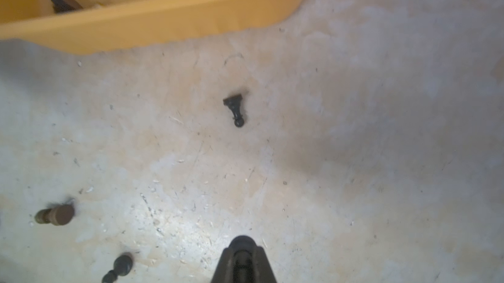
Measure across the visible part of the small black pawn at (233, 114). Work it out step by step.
True size ~ 2.2 cm
Opposite edges: (232, 96), (235, 125)
Size in the image = sqrt((235 - 232)**2 + (125 - 96)**2) = 29 px
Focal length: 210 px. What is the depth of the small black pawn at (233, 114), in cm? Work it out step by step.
Distance from the camera = focal length * true size / size in the image = 210 * 2.2 / 29 = 15.9 cm
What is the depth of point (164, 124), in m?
0.172
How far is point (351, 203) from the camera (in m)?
0.163
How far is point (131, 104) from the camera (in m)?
0.173
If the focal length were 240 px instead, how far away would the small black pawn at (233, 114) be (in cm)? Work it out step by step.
Distance from the camera = focal length * true size / size in the image = 240 * 2.2 / 29 = 18.2 cm
